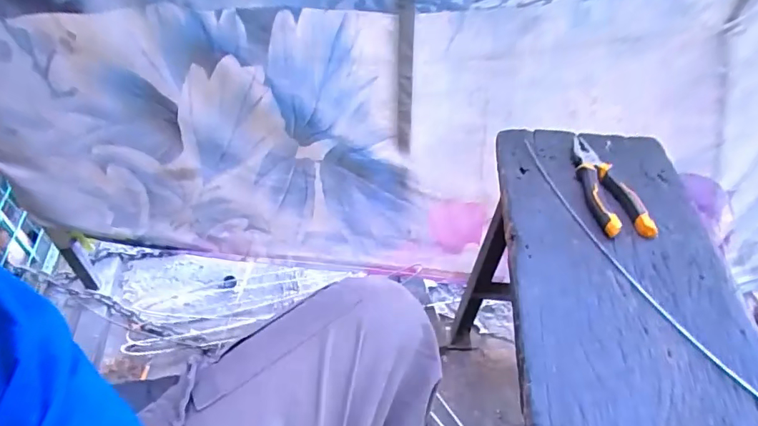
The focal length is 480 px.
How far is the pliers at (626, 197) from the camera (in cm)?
65.6
